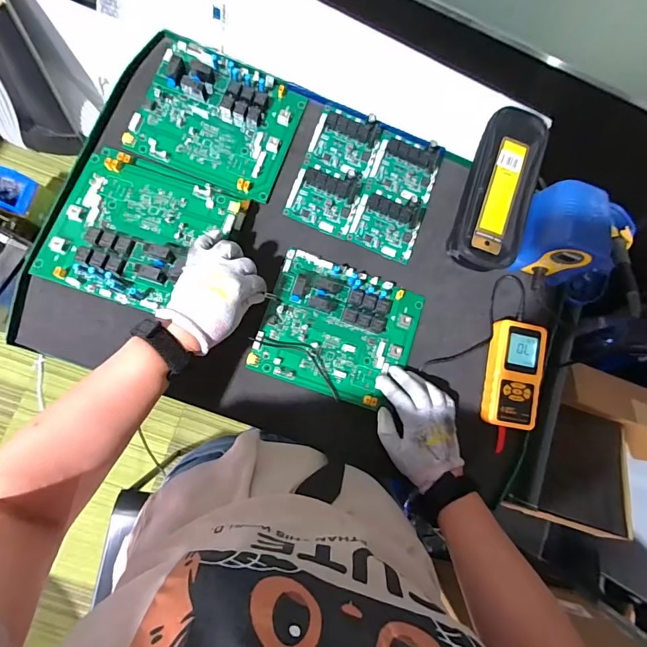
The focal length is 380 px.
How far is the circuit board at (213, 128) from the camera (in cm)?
52.6
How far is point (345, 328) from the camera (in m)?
0.49
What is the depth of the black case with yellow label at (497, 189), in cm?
54.7
